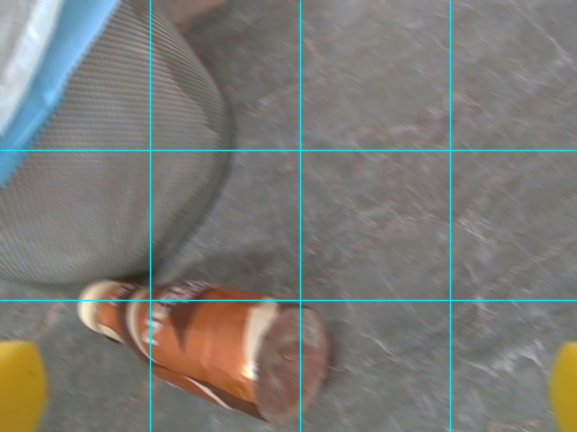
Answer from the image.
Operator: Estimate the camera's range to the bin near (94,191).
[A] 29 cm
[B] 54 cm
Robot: [A]
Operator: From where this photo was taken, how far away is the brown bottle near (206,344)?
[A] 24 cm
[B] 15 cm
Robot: [A]
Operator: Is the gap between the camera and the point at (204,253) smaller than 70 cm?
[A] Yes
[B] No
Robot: [A]
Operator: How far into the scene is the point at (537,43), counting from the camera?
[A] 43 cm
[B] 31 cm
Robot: [B]
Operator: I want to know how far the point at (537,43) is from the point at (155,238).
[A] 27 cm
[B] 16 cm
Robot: [A]
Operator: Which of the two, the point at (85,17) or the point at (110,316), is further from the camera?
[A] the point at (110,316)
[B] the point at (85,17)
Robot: [A]
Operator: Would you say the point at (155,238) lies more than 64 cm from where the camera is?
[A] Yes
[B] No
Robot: [B]
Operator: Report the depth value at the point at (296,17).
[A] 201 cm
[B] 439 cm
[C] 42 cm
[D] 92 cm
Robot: [C]
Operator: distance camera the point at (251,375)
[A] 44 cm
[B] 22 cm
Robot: [B]
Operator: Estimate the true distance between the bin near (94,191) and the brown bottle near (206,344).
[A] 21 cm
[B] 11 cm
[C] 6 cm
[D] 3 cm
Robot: [B]
